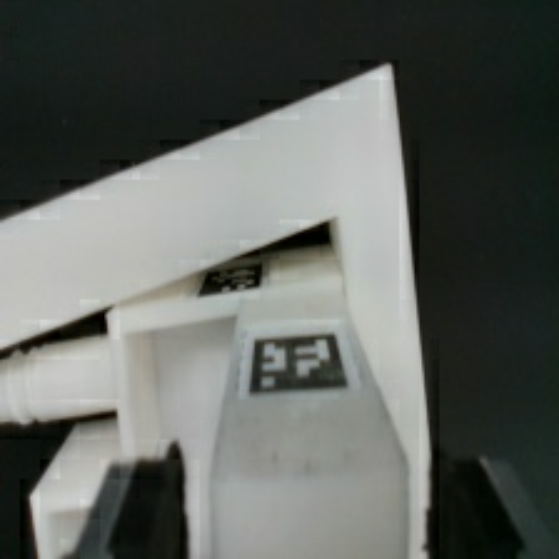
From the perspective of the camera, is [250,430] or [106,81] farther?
[106,81]

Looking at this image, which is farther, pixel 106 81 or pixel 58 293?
pixel 106 81

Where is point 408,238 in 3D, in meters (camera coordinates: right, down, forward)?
(0.036, -0.006, 0.115)

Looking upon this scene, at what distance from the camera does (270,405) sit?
7.3 cm

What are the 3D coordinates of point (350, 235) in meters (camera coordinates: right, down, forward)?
(0.020, -0.006, 0.115)

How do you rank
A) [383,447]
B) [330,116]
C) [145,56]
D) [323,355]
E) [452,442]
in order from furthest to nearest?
[452,442] > [145,56] > [330,116] > [323,355] > [383,447]

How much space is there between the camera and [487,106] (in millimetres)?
138

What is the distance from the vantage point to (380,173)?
113mm

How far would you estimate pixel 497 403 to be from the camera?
0.152 meters

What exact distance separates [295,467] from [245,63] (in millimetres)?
95

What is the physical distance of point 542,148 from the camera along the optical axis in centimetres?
14.0

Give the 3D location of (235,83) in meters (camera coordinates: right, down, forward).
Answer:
(-0.016, -0.037, 0.135)

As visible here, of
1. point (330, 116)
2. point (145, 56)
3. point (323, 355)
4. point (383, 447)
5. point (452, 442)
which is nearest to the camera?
point (383, 447)

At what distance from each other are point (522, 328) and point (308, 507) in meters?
0.124

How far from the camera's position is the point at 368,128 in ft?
0.366

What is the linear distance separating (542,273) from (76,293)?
15.9cm

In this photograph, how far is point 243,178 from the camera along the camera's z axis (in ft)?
0.369

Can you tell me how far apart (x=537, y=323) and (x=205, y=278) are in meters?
0.123

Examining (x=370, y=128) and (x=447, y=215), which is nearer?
(x=370, y=128)

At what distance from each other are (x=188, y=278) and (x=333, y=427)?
0.074 metres

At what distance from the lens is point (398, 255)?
116mm

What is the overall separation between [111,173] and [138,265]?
3.6cm

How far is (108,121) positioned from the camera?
136 mm
